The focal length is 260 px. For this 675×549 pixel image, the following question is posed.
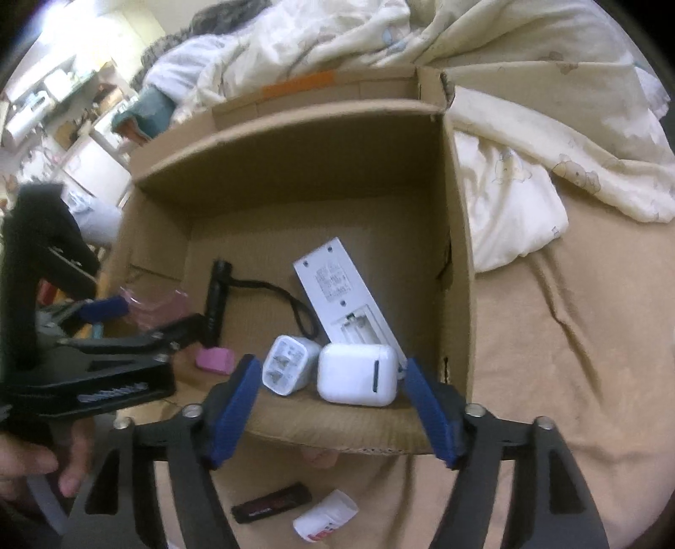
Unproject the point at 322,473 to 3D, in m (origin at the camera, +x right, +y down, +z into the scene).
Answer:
(-0.011, 0.146, 0.173)

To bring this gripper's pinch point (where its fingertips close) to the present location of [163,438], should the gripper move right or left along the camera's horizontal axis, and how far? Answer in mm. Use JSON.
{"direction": "left", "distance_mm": 55}

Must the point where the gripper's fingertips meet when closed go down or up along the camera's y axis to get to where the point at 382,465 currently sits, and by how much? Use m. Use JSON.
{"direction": "down", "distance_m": 0.095}

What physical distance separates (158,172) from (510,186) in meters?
0.327

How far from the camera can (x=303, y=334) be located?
22.2cm

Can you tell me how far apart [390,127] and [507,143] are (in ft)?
0.554

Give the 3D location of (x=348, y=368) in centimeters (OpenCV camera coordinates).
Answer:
(0.9, 5.1, 17.0)

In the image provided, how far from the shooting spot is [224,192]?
0.740 ft

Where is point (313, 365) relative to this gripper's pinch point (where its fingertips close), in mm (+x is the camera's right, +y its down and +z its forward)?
(-18, 18, 59)

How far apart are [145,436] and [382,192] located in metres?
0.237

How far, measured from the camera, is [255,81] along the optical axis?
0.858 feet

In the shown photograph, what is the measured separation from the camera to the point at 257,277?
246 mm

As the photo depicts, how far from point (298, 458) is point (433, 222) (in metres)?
0.228

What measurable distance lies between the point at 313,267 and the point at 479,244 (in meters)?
0.144

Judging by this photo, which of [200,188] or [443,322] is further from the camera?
[200,188]

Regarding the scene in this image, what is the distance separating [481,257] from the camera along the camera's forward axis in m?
0.192

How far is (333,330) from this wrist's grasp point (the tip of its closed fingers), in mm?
69

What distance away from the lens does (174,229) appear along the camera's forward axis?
253 mm

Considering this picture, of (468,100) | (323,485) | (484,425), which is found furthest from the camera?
(468,100)

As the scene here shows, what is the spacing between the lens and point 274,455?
18.8cm

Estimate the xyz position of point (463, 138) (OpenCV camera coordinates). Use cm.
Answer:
(13.8, -16.6, 21.9)

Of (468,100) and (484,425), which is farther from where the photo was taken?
(468,100)

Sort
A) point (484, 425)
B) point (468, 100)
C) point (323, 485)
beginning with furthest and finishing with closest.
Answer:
point (468, 100) → point (323, 485) → point (484, 425)

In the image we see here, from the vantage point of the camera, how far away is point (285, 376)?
0.179 metres

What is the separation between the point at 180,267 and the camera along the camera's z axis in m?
0.268

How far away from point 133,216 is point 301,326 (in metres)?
0.206

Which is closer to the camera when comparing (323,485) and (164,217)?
(323,485)
